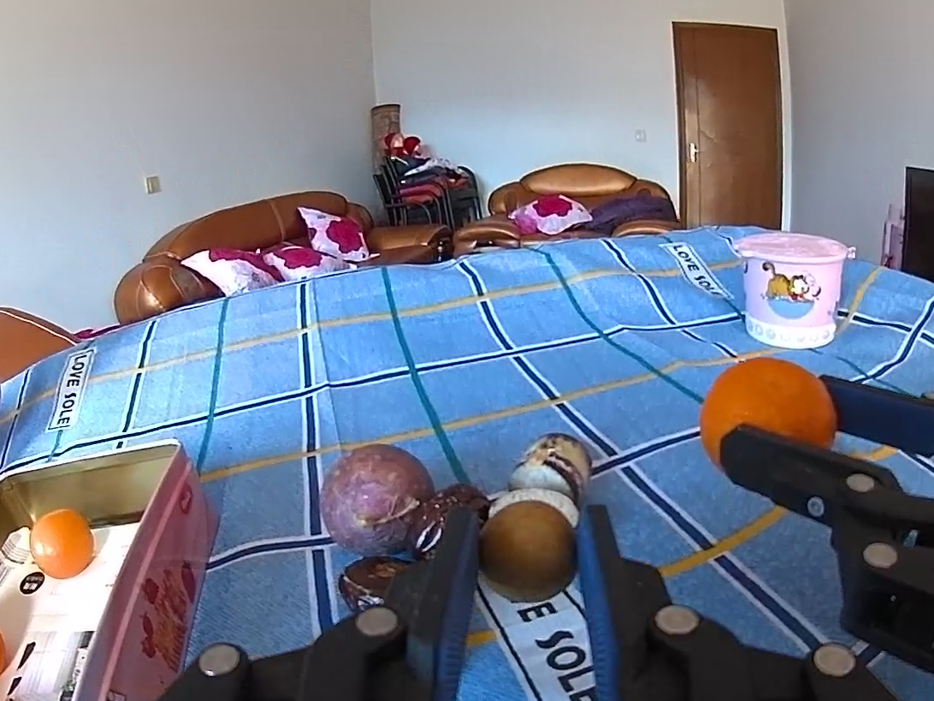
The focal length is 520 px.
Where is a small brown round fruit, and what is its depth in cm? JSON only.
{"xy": [529, 539], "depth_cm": 11.8}
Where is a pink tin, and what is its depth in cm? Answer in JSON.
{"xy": [790, 273], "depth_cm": 37.4}
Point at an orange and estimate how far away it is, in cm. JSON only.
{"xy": [762, 393], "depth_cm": 14.8}
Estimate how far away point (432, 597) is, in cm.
8.5
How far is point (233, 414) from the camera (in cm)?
32.7
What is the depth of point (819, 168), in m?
3.17
